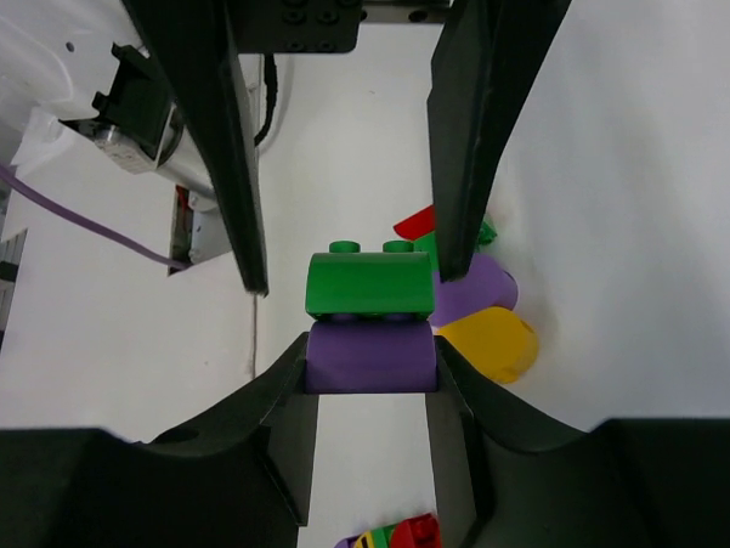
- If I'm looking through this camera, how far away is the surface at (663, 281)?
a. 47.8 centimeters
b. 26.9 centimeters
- b
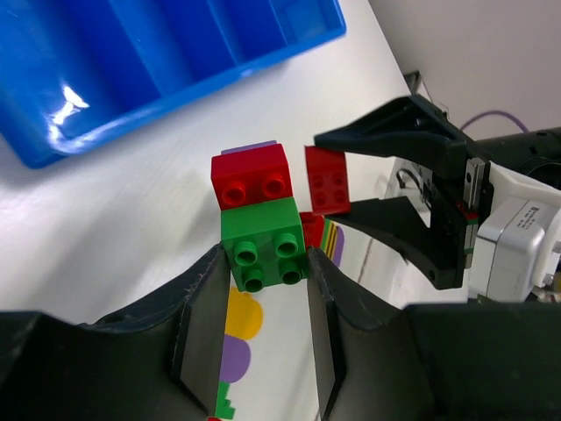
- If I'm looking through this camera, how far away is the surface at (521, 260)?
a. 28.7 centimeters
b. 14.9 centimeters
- b
